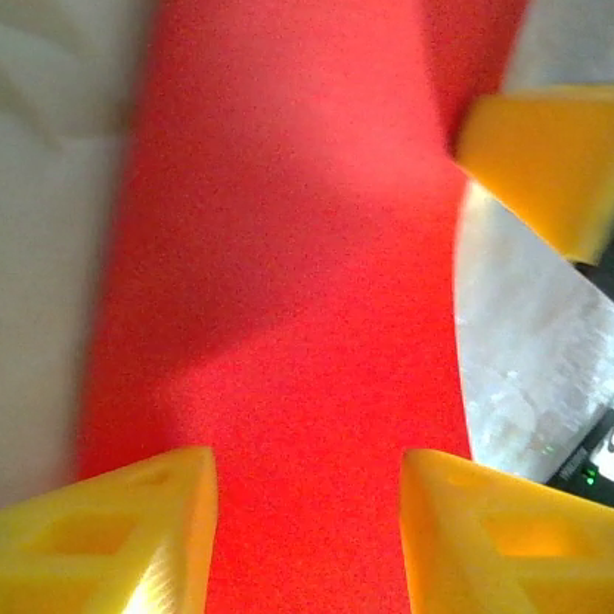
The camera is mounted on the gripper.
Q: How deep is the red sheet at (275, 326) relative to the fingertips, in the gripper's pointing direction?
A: 1.0 in.
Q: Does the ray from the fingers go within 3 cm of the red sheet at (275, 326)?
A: Yes.
